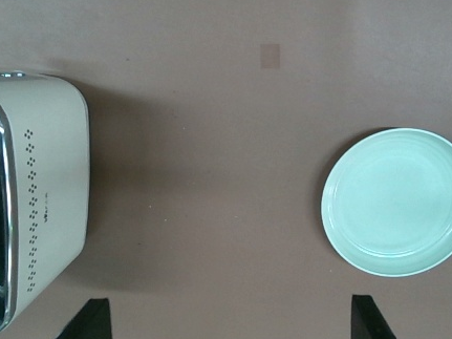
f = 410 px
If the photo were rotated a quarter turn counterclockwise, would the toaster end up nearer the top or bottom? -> bottom
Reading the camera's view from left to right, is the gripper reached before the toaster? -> no
